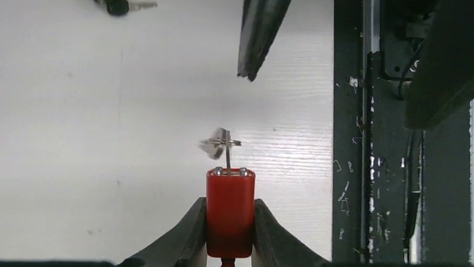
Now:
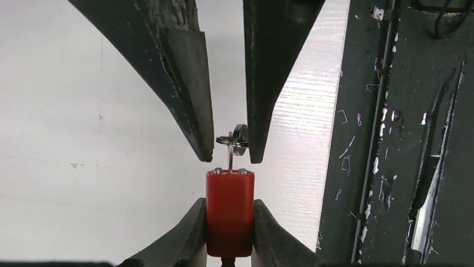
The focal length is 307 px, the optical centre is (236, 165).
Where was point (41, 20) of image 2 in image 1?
[57, 96]
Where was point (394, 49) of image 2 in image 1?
[372, 109]
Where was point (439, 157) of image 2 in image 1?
[419, 192]
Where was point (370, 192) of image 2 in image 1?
[370, 228]
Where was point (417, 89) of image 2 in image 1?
[394, 139]
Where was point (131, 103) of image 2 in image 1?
[149, 167]
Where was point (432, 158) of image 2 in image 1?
[413, 194]
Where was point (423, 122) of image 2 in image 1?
[402, 165]
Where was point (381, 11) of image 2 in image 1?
[356, 80]
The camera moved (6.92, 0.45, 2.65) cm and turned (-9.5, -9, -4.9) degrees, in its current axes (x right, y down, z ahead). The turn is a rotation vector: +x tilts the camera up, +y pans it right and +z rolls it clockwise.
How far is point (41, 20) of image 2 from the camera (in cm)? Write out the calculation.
Same point in image 1: (57, 96)
Lens distortion: small
Corrected for the turn = (57, 96) rotated by (9.5, 9, 4.9) degrees = (117, 34)
Shift in x = 117 − 41 = 76 px
Pixels from centre = 117 − 236 = -119 px
Depth = (focal length × move right − pixels from centre × move ahead) / shift = (307 × 6.92 − (-119) × 2.65) / 76 = (2124.44 − (-315.35)) / 76 = 2439.79 / 76 = 32.1 cm
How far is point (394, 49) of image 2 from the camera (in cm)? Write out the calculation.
Same point in image 1: (372, 109)
Lens distortion: small
Corrected for the turn = (372, 109) rotated by (9.5, 9, 4.9) degrees = (450, 62)
Shift in x = 450 − 394 = 56 px
Pixels from centre = 450 − 236 = 214 px
Depth = (focal length × move right − pixels from centre × move ahead) / shift = (307 × 6.92 − 214 × 2.65) / 56 = (2124.44 − 567.1) / 56 = 1557.34 / 56 = 27.8 cm
